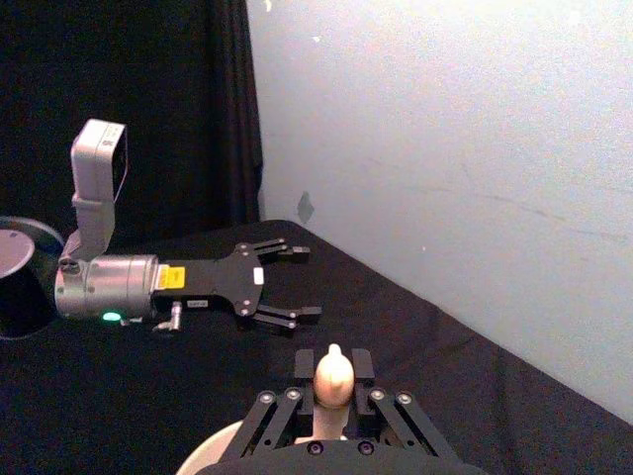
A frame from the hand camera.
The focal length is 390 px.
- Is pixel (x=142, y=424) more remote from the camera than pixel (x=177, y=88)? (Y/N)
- N
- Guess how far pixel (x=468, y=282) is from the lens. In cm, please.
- 50.6 cm
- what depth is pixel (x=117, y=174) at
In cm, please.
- 26.2 cm
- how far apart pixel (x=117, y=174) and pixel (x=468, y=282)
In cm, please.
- 42.6 cm
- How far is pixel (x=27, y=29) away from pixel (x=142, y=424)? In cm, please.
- 74.5 cm
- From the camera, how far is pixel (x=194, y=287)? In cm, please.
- 34.5 cm
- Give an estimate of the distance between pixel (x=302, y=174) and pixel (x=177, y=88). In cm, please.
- 34.9 cm
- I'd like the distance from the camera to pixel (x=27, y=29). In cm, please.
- 70.5 cm
